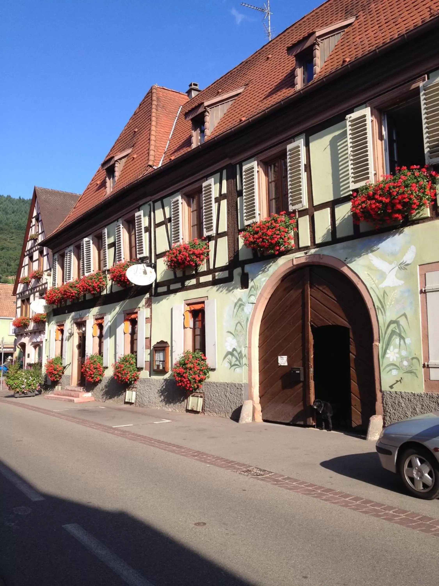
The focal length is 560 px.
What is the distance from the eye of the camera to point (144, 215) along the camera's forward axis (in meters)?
17.9

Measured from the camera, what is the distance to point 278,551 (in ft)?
14.7

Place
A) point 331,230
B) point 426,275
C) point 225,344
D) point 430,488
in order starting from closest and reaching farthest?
point 430,488
point 426,275
point 331,230
point 225,344

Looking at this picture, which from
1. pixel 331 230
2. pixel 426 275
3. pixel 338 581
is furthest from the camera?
pixel 331 230

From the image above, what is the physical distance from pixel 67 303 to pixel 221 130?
11.9 meters

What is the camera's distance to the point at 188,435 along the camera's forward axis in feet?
36.2

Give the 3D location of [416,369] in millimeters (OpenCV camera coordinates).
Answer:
(3356, 1304, 9492)

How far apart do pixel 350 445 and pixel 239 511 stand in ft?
14.0

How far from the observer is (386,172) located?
10531mm

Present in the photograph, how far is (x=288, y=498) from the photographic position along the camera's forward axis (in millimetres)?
6273

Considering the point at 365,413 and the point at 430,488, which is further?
the point at 365,413

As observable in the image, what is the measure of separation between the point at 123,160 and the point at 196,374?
10508mm

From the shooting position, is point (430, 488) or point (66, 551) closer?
point (66, 551)

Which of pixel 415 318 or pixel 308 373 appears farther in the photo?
pixel 308 373

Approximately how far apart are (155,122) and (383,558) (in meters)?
18.5

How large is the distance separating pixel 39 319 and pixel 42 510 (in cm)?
2309

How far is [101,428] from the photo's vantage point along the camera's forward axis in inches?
488

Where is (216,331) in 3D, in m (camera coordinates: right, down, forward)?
(-0.07, 0.99, 14.17)

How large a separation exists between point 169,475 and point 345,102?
8.03 m

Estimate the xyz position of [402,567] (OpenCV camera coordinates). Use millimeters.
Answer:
(1373, 2052, 4164)

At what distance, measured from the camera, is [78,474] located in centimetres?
739

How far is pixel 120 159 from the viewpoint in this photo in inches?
834

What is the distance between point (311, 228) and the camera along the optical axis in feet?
38.8
